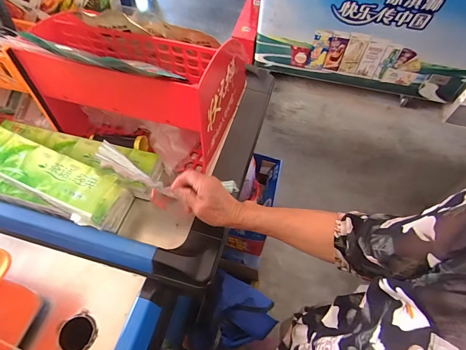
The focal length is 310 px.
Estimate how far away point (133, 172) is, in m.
0.532
